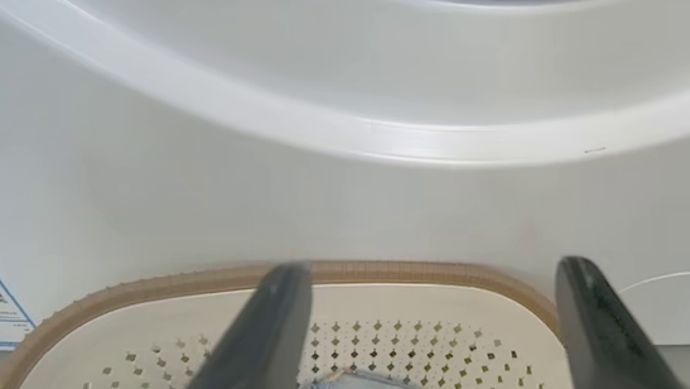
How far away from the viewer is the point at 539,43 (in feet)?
0.807

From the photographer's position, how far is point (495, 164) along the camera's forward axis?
282 millimetres

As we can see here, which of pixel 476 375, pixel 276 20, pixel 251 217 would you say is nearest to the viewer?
pixel 276 20

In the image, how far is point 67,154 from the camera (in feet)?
0.895

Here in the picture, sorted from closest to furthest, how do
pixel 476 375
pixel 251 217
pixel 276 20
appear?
pixel 276 20 → pixel 251 217 → pixel 476 375

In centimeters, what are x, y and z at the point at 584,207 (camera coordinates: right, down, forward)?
(12.2, 0.7, 30.4)

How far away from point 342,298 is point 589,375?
276 millimetres

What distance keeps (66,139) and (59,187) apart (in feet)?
0.108

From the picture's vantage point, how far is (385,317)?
14.33 inches

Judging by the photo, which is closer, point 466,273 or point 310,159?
point 310,159

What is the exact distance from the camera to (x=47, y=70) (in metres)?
0.237

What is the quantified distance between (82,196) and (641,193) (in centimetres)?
26.2

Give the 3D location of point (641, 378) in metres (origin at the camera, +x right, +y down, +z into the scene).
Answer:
(0.036, 0.023, 0.073)

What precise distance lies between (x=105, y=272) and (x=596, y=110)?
26.0 cm

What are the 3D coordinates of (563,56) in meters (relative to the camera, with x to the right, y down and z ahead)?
(0.091, -0.058, 0.249)

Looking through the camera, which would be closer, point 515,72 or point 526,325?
point 515,72

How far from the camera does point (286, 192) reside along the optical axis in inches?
11.60

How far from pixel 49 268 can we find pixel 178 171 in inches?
4.32

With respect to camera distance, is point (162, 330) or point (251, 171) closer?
point (251, 171)

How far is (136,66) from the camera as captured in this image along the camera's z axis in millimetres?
245

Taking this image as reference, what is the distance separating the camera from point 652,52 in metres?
0.246

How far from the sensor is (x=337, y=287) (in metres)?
0.345

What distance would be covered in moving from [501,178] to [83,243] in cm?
20.3
